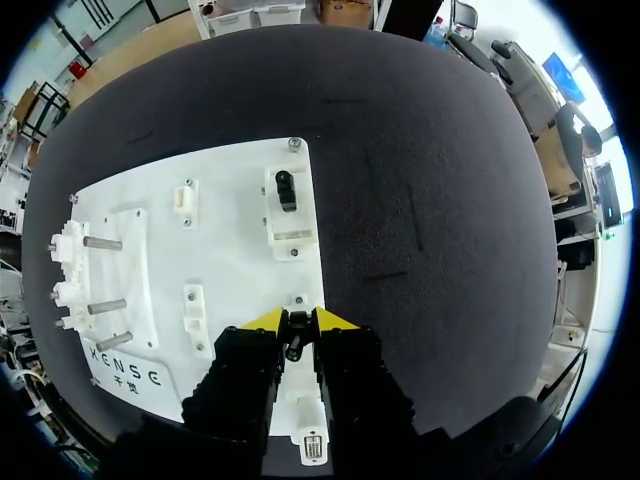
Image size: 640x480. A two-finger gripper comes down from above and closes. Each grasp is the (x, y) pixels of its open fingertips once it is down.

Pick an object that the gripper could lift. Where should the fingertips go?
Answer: [[255, 199], [321, 203]]

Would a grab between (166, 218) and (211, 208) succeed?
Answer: Yes

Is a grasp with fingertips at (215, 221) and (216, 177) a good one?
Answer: No

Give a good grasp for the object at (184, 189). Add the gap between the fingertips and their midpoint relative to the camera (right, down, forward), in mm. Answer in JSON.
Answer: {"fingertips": [[170, 206], [206, 202]], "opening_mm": 33, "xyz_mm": [-90, -22, 139]}

